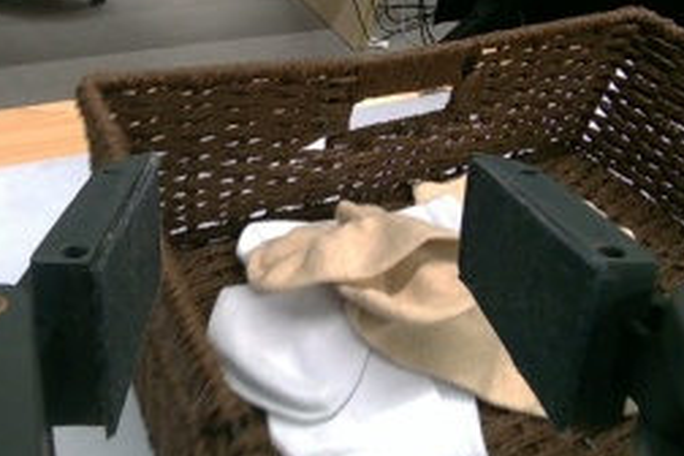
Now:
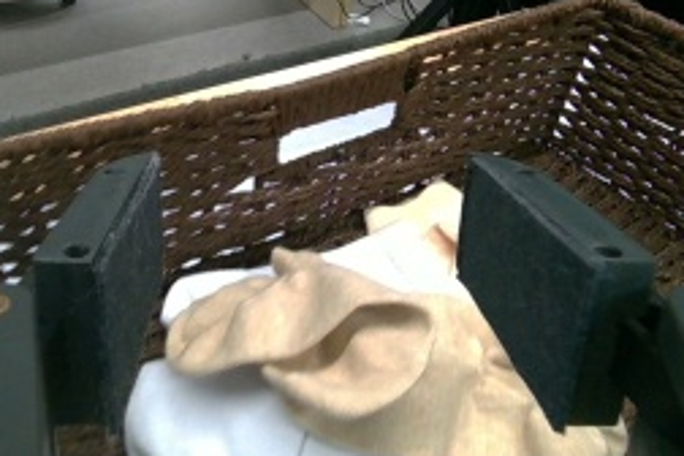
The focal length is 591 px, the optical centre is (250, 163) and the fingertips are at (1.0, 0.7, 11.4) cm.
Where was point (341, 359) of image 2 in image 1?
[407, 287]
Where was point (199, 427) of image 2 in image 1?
[275, 339]
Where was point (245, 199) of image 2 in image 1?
[317, 156]
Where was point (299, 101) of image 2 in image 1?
[376, 72]
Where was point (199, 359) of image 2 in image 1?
[281, 279]
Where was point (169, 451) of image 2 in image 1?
[249, 357]
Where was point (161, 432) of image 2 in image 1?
[242, 341]
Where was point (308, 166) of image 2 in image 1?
[372, 135]
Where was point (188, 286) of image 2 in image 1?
[259, 230]
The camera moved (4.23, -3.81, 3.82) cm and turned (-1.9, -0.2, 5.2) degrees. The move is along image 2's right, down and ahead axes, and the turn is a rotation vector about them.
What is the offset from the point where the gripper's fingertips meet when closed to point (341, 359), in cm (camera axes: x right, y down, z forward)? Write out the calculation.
Same point in image 1: (407, 287)
Lens distortion: small
Without the rotation = (407, 287) rotated by (1.9, 0.2, -5.2) degrees = (418, 252)
Disparity in y = 252 - 359 = -107 px
Pixels from centre = 252 - 163 = 89 px
Depth = (focal length · move down - pixels from centre · move ahead) / disparity = (591 · (-3.81) - 89 · 3.82) / (-107) = (-2251.71 - 339.98) / (-107) = -2591.69 / (-107) = 24.2 cm
Right of the camera = (x - centre x) · depth / focal length = (341 - 250) · 24.2 / 591 = 3.7 cm
Down from the camera = (y - centre y) · depth / focal length = (359 - 163) · 24.2 / 591 = 8.0 cm
Offset = (right, down, depth) - fingertips = (3.7, 8.0, 24.2) - (1.0, 0.7, 11.4) = (2.7, 7.3, 12.8) cm
Is that point where the fingertips would close? no
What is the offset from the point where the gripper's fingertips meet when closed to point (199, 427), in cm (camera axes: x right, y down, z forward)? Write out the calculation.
Same point in image 1: (275, 339)
Lens distortion: small
Without the rotation = (275, 339) rotated by (1.9, 0.2, -5.2) degrees = (292, 315)
Disparity in y = 315 - 427 = -112 px
Pixels from centre = 315 - 163 = 152 px
Depth = (focal length · move down - pixels from centre · move ahead) / disparity = (591 · (-3.81) - 152 · 3.82) / (-112) = (-2251.71 - 580.64) / (-112) = -2832.35 / (-112) = 25.3 cm
Right of the camera = (x - centre x) · depth / focal length = (199 - 250) · 25.3 / 591 = -2.2 cm
Down from the camera = (y - centre y) · depth / focal length = (427 - 163) · 25.3 / 591 = 11.3 cm
Offset = (right, down, depth) - fingertips = (-2.2, 11.3, 25.3) - (1.0, 0.7, 11.4) = (-3.2, 10.6, 13.9) cm
Is that point where the fingertips would close? no
